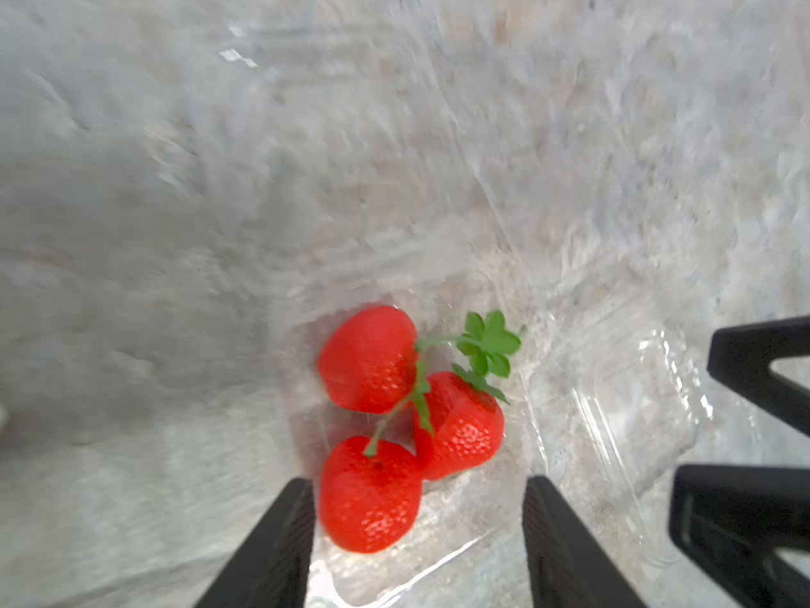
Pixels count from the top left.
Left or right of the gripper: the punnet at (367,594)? left
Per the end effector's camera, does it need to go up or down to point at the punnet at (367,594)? down
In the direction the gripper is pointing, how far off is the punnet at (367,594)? approximately 3.6 cm
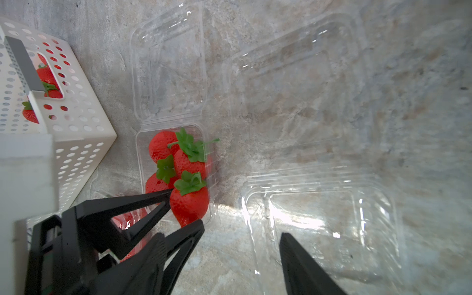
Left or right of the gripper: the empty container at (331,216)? right
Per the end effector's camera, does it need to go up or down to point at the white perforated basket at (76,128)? up
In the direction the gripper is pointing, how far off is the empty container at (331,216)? approximately 4.3 cm
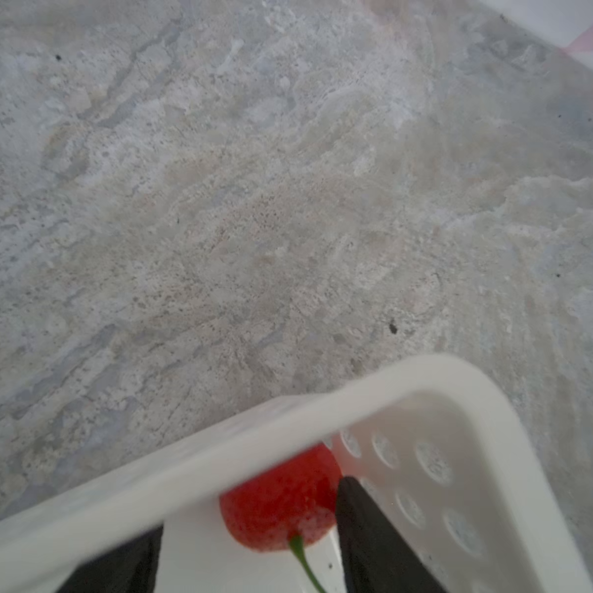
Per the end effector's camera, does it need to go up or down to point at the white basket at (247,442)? up
